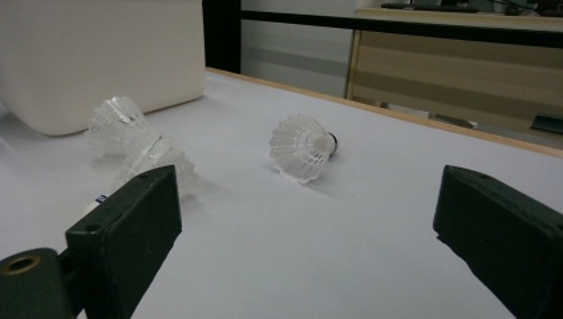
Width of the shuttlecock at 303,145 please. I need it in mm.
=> 57 mm
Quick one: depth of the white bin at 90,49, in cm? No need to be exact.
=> 32 cm
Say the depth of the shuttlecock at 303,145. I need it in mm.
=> 274 mm
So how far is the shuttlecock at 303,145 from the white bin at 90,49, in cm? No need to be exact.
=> 26 cm
